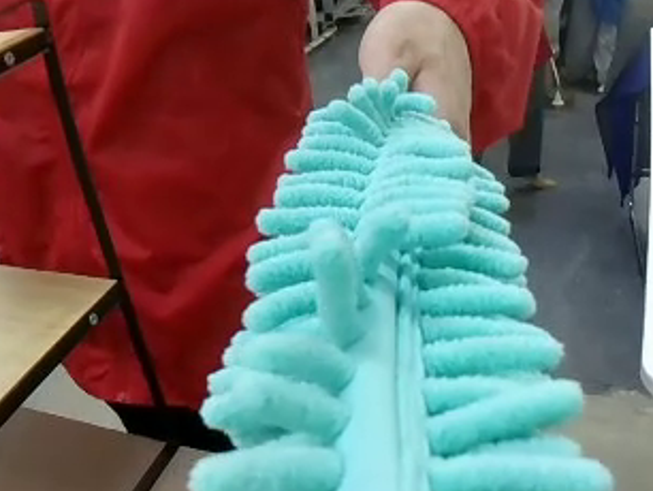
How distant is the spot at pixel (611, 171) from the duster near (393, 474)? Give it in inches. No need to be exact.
Roughly 99 inches.
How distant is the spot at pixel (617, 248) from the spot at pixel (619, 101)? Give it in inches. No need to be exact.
Roughly 18 inches.
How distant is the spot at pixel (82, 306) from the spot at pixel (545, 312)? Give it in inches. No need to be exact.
Roughly 65 inches.
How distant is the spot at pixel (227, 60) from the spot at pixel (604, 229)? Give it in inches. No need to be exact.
Roughly 75 inches.
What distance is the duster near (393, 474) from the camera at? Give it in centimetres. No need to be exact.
It's roughly 9 centimetres from the lens.
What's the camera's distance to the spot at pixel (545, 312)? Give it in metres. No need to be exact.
Roughly 1.96 metres from the viewpoint.
